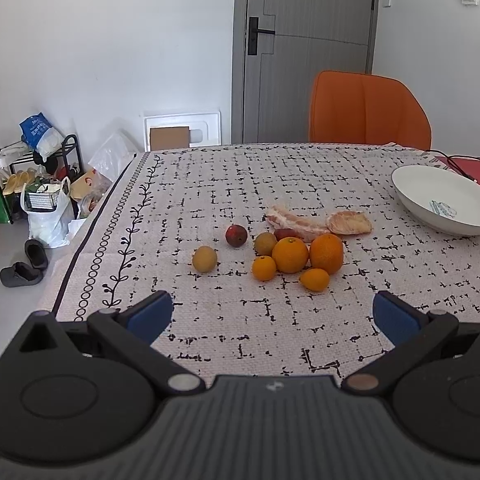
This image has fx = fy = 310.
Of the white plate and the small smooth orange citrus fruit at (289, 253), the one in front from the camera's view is the small smooth orange citrus fruit.
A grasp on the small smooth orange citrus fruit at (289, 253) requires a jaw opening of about 4 cm.
